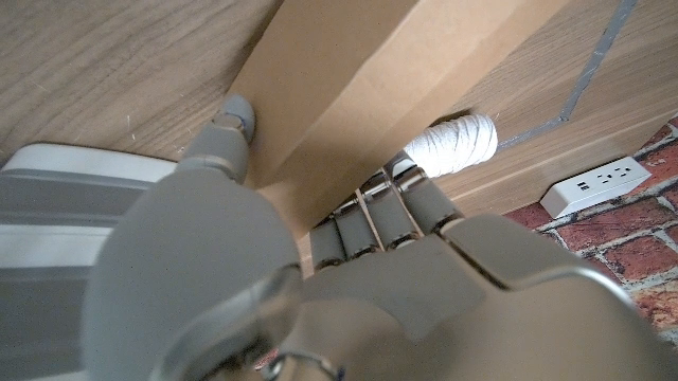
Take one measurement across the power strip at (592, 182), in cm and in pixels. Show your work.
Actual span: about 6.8 cm
Edges: (588, 170), (600, 203)
Apparent span = sqrt((600 - 588)^2 + (203 - 170)^2) = 35 px
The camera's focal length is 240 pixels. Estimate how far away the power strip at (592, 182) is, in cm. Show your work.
Distance = focal length * actual span / apparent span = 240 * 6.8 / 35 = 46.6 cm
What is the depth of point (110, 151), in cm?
20.0
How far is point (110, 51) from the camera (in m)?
0.153
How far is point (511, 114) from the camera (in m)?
0.291
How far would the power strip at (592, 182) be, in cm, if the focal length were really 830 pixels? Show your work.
Distance = focal length * actual span / apparent span = 830 * 6.8 / 35 = 161.3 cm
